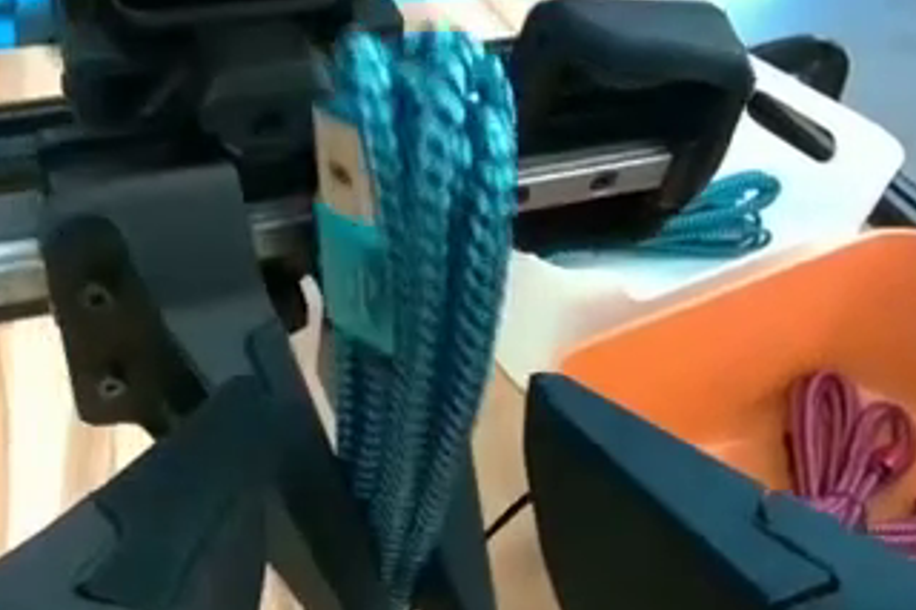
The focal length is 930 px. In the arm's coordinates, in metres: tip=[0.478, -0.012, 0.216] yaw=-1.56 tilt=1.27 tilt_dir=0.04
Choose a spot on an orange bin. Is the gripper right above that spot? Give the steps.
Orange bin: pixel (903, 310)
Spot straight below the gripper: (421, 426)
Error right in the picture ≈ 0.208 m
Error up in the picture ≈ 0.213 m
Picture right, in the arm's axes = (cos(yaw), sin(yaw)) = (cos(-1.56), sin(-1.56)) = (0.011, -1.000)
Picture up, in the arm's axes = (-sin(yaw), cos(yaw)) = (1.000, 0.011)
Move = error right * picture right + error up * picture up = 0.208 * (0.011, -1.000) + 0.213 * (1.000, 0.011) = (0.215, -0.206) m
New position = tip + move = (0.478, -0.012) + (0.215, -0.206) = (0.693, -0.218) m
Length of the move = sqrt(0.215^2 + (-0.206)^2) = 0.298 m
Lined up (within 0.02 m)? 0.298 >= 0.02, so no
